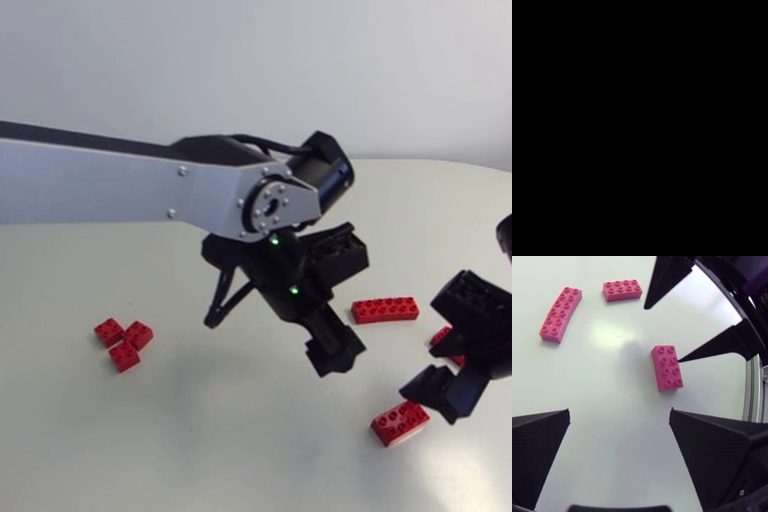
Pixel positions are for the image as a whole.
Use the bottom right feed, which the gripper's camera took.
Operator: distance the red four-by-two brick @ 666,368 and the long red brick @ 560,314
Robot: 168 millimeters
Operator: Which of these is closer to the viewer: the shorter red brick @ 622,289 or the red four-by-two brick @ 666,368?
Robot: the red four-by-two brick
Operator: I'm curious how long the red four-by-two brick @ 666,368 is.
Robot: 62 millimeters
